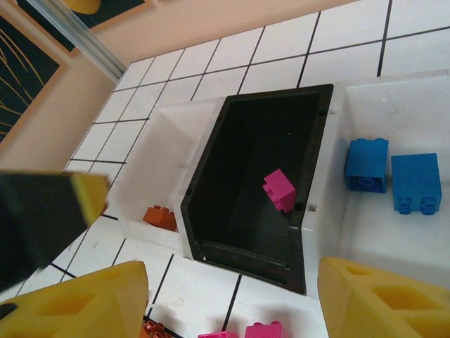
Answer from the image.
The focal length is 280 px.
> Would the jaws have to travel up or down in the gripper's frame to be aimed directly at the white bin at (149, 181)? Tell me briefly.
It's down.
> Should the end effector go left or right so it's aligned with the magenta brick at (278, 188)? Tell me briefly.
Confirmed: right.
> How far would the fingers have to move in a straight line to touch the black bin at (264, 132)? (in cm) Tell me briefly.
26.5 cm from the fingertips.
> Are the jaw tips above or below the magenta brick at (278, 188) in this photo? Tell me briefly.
The jaw tips appear below the magenta brick at (278, 188) in the photo.
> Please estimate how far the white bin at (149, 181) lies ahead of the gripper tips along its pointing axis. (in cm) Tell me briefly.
Approximately 26.3 cm.
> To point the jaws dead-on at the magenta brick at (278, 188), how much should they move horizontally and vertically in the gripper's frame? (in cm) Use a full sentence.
It's 5.1 cm to the right and 6.6 cm down in the gripper's frame.
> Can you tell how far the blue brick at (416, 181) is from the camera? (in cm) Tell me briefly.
Depth: 21.8 cm.
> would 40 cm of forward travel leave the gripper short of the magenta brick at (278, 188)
Nope
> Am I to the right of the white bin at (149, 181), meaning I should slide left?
Yep
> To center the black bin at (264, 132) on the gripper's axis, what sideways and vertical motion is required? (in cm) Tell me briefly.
Go 4.6 cm to the right and 3.6 cm down.
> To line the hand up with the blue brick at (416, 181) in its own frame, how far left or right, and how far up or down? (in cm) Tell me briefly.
Shift 15.0 cm to the right and 3.2 cm down.
